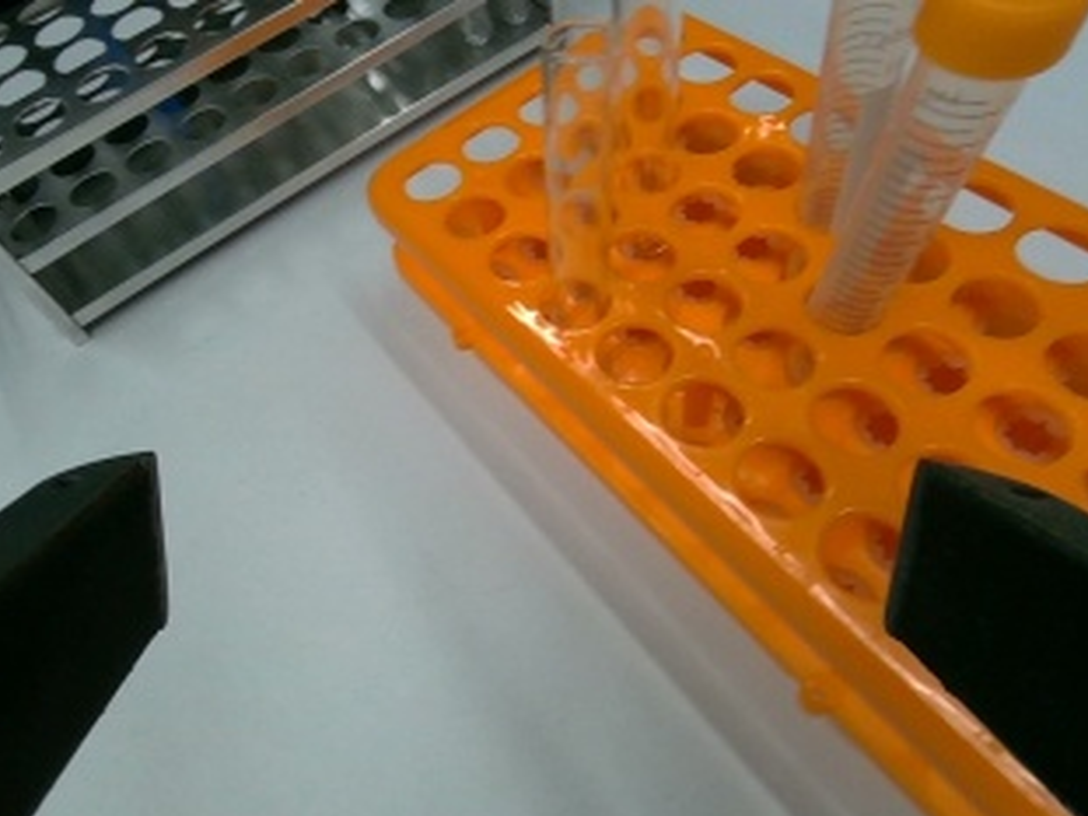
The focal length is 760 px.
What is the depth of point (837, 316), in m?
0.172
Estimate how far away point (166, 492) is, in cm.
25.1
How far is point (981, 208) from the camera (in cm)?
21.8
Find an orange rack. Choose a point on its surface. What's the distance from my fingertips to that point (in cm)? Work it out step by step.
Where the fingertips would meet: pixel (507, 464), depth ≈ 11.2 cm
Orange rack: pixel (753, 422), depth ≈ 16.8 cm
Ahead = object depth − fingertip depth = 16.8 − 11.2 = 5.6 cm
Right of the fingertips ≈ 5.9 cm
Down from the fingertips ≈ -0.6 cm
Distance = √(ahead² + right² + down²) = √(5.6² + 5.9² + (-0.6)²) = 8.2 cm
